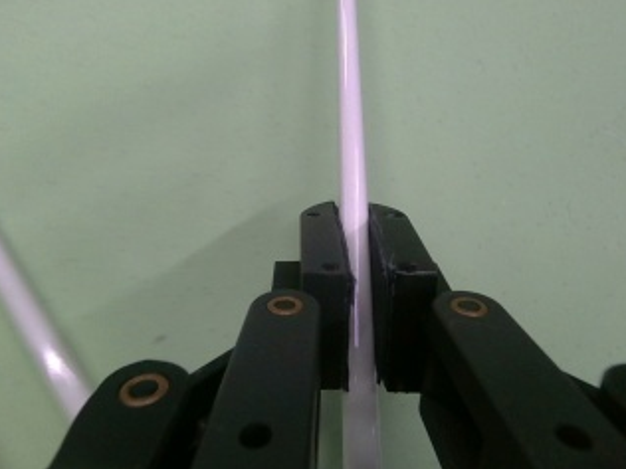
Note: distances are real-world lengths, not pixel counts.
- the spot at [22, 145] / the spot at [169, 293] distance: 5.7 cm
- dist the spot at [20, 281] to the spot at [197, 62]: 7.8 cm
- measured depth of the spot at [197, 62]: 12.9 cm
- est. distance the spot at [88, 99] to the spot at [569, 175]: 14.9 cm
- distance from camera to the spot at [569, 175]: 14.0 cm
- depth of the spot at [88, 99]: 12.0 cm
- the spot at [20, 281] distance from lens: 10.2 cm
